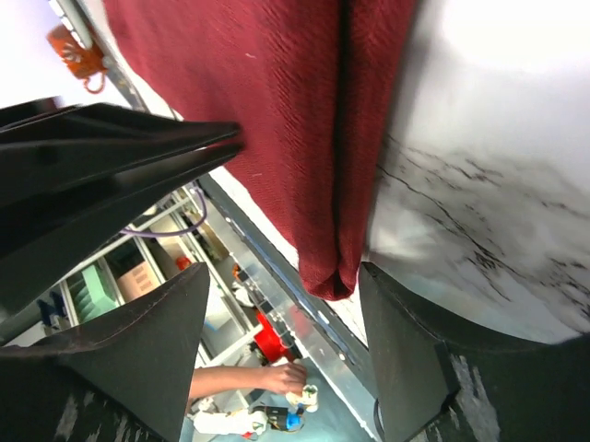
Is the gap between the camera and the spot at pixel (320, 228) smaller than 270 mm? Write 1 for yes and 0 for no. 1
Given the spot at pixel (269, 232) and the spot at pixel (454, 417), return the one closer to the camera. The spot at pixel (454, 417).
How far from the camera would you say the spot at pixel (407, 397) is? 84 mm.
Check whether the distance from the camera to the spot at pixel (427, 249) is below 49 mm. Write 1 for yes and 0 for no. 0
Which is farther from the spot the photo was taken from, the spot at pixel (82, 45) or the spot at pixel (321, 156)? The spot at pixel (82, 45).
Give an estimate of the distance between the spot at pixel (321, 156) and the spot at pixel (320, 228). 34 mm.
